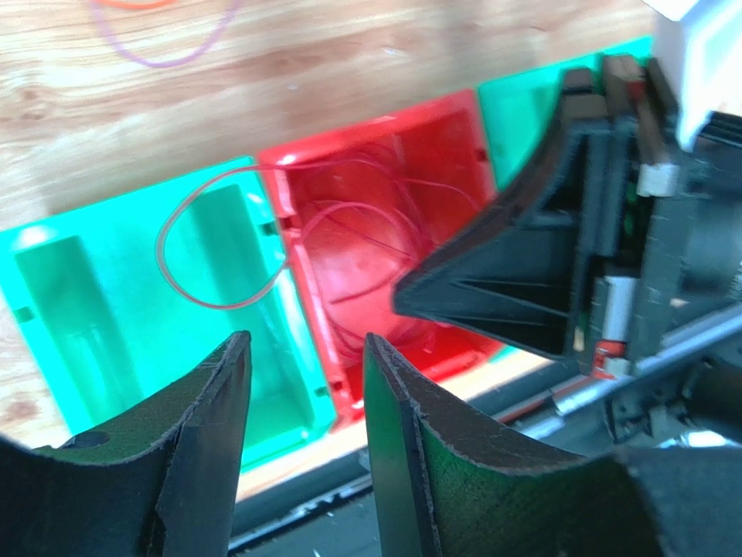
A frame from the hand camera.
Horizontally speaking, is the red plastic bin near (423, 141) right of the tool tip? Yep
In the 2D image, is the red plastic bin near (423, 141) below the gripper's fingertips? Nope.
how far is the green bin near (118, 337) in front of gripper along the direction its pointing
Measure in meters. Approx. 0.085m.
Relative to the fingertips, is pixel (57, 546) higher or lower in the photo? Pixel (57, 546) is lower in the photo.
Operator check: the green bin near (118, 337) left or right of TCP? From what I can see, left.
